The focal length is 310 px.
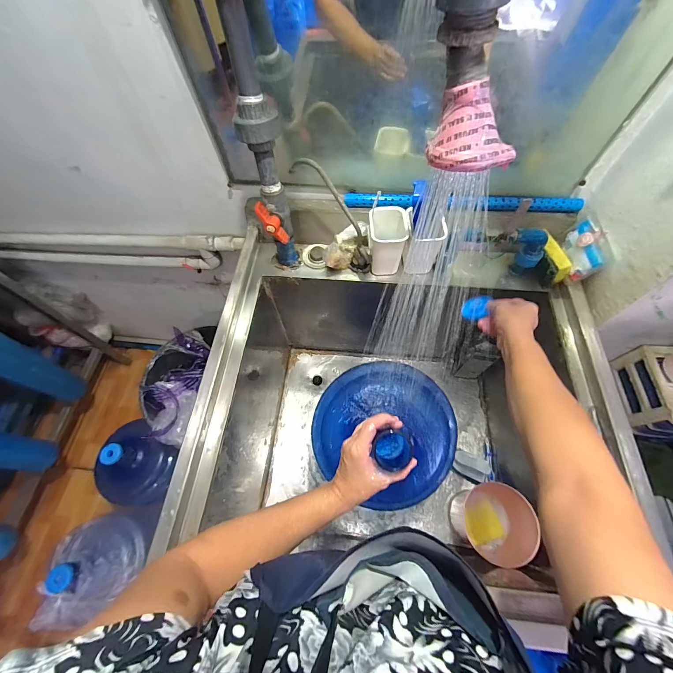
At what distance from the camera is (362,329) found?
1.030 metres

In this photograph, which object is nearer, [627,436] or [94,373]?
[627,436]

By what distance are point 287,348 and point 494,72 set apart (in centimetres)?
116.2

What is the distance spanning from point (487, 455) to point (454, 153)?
870 millimetres

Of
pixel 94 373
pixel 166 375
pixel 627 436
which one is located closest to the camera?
pixel 627 436

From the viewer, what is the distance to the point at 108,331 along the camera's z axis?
1.498 m

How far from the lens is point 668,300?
0.531 metres

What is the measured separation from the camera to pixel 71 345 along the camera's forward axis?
1.412 metres

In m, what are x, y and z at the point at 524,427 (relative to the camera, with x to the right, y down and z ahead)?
(0.231, 0.111, 0.380)

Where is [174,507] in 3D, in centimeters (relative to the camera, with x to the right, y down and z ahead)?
(-24.2, 25.6, 46.4)

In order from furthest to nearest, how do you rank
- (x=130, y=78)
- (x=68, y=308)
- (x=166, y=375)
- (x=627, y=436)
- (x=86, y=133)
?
(x=68, y=308) → (x=166, y=375) → (x=86, y=133) → (x=130, y=78) → (x=627, y=436)

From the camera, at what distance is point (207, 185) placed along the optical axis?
28.28 inches

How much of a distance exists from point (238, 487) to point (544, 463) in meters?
0.766

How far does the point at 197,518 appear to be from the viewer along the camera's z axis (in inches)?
18.98

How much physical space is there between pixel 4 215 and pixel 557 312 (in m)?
1.633

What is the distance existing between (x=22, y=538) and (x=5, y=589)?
6.41 inches

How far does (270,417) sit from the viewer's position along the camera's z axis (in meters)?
0.948

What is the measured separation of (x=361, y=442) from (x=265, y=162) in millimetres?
484

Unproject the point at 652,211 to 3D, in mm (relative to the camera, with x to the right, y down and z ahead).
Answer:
(516, -204, 506)

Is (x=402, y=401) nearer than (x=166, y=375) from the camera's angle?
Yes

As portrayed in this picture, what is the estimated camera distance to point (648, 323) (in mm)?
594

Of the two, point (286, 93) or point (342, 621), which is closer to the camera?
point (342, 621)

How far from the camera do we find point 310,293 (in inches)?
49.20
